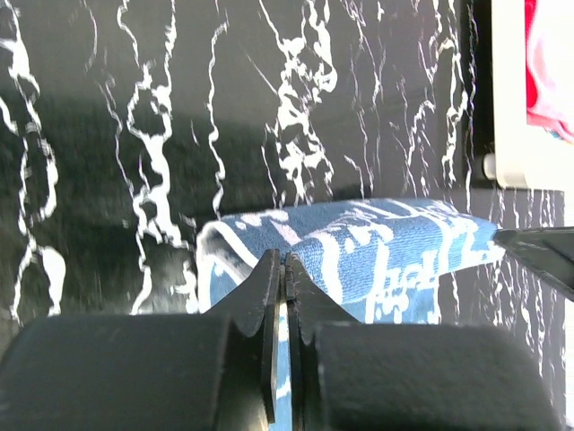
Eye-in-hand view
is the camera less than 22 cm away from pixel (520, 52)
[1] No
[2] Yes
[1] No
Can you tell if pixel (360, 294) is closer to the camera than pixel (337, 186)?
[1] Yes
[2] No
[1] Yes
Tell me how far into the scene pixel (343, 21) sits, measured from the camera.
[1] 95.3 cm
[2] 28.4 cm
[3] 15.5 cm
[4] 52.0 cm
[2] 28.4 cm
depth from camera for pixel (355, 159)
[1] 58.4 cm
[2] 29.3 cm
[2] 29.3 cm
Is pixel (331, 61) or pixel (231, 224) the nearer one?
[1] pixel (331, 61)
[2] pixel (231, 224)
[2] pixel (231, 224)
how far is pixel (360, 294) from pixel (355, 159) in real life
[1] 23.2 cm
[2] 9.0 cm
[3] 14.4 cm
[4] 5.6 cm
[3] 14.4 cm
